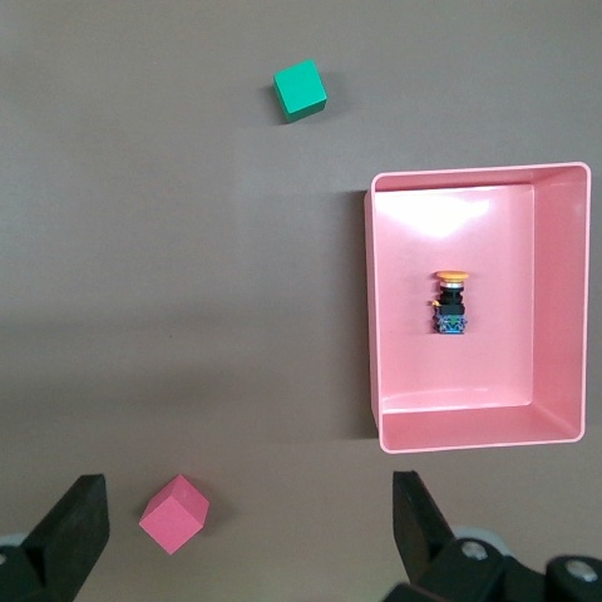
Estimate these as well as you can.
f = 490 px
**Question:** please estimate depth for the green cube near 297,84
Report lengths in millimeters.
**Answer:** approx. 562 mm

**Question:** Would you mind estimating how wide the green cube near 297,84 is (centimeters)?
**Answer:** approx. 5.2 cm

